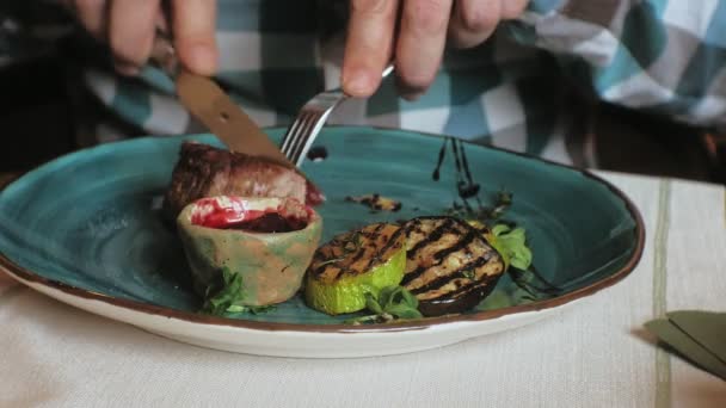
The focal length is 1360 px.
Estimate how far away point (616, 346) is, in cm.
61.4
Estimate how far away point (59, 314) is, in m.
0.625
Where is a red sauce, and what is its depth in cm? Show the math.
Pixel: (250, 216)
Edges: (192, 214), (309, 217)
Size in the image = √((309 - 192)² + (217 - 214)²) = 117 px
Real size ≈ 5.7 cm
Depth = focal length · real size / size in the image = 1360 · 5.7 / 117 = 66.3 cm
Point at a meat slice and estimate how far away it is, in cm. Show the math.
Pixel: (232, 178)
Edges: (172, 174), (317, 187)
Size in the image = √((317 - 172)² + (187 - 174)²) = 146 px
Real size ≈ 7.6 cm
Depth = focal length · real size / size in the image = 1360 · 7.6 / 146 = 70.8 cm
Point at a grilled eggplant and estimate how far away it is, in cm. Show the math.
Pixel: (448, 265)
Edges: (411, 220), (479, 301)
Size in the image = √((479 - 411)² + (301 - 220)²) = 106 px
Real size ≈ 5.0 cm
Depth = focal length · real size / size in the image = 1360 · 5.0 / 106 = 64.2 cm
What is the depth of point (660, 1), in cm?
84.9
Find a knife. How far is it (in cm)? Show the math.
Pixel: (214, 106)
Edges: (153, 47), (294, 167)
Size in the image = √((294 - 153)² + (167 - 47)²) = 185 px
Real size ≈ 10.1 cm
Depth = focal length · real size / size in the image = 1360 · 10.1 / 185 = 74.2 cm
